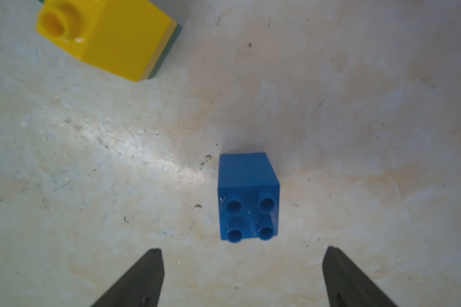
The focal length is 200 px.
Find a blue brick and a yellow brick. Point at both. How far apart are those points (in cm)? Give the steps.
Blue brick: at (248, 183), depth ≈ 10.0 cm
Yellow brick: at (98, 18), depth ≈ 7.5 cm
Difference across the image ≈ 8.5 cm
Depth difference = 10.0 - 7.5 = 2.5 cm
Distance = sqrt(difference across the image^2 + depth difference^2) = sqrt(8.5^2 + 2.5^2) = 8.9 cm
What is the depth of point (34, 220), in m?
0.14
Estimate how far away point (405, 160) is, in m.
0.15
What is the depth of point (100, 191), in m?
0.13
